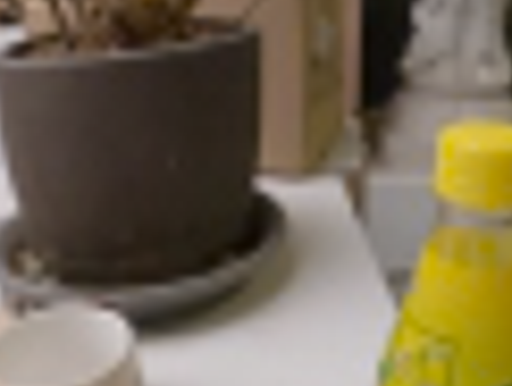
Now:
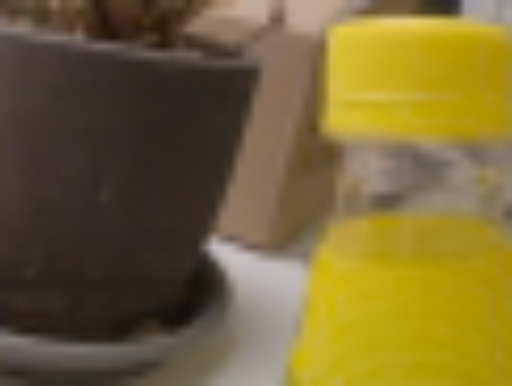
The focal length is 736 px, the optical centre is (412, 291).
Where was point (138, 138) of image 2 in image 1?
[184, 113]
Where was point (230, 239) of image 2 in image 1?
[273, 173]
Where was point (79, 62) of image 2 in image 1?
[124, 71]
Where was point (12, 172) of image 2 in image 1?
[92, 167]
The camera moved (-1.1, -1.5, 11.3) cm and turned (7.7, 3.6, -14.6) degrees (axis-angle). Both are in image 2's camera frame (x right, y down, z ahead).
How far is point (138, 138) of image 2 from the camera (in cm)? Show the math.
Match in image 1: (184, 113)
Lens distortion: too large to triangulate
Depth by eye ≈ 38.8 cm
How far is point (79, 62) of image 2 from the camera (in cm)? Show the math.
Match in image 1: (124, 71)
Lens distortion: too large to triangulate
Depth by eye ≈ 35.1 cm
